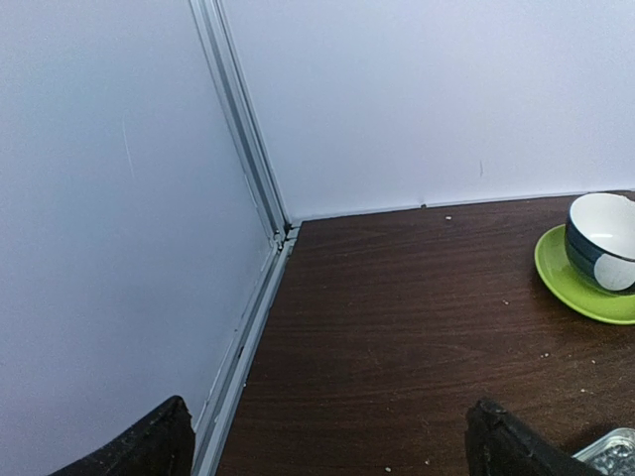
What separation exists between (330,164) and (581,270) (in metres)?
0.347

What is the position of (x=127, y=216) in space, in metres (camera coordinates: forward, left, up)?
(0.233, 0.157, 0.025)

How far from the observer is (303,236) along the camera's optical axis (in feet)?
1.487

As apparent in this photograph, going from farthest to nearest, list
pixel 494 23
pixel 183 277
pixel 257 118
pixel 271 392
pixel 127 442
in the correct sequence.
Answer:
pixel 257 118 → pixel 494 23 → pixel 183 277 → pixel 271 392 → pixel 127 442

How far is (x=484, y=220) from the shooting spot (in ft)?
1.276

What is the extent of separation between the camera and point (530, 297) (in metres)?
0.272

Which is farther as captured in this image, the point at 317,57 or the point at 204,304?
the point at 317,57

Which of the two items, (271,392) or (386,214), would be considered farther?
(386,214)

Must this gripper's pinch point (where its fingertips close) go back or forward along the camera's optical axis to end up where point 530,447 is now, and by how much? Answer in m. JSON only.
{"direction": "back", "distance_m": 0.034}

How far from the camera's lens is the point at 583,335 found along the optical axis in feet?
0.721

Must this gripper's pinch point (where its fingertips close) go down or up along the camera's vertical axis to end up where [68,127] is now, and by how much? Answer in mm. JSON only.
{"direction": "up", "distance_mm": 136}

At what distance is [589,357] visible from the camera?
0.202 meters

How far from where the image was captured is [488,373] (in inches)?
8.84

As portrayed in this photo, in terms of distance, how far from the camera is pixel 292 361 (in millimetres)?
281

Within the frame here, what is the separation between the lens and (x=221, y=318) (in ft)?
1.129

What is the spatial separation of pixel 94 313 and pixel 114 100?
0.553ft

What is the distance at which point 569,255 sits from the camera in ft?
0.826

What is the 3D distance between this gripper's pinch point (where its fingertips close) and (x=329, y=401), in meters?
0.161

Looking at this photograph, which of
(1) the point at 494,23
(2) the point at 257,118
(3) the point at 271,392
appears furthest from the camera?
(2) the point at 257,118

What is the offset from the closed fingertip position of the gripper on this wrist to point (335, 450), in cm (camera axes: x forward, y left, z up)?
(11.1, -0.6, -8.9)

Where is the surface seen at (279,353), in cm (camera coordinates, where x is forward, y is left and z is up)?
(29.1, 4.2, -9.6)

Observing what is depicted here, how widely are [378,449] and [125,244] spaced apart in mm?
239

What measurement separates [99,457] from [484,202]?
1.547 ft

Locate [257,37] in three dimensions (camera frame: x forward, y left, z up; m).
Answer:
(0.374, 0.090, 0.278)

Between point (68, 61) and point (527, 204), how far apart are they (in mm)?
520

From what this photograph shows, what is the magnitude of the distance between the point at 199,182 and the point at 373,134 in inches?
9.32
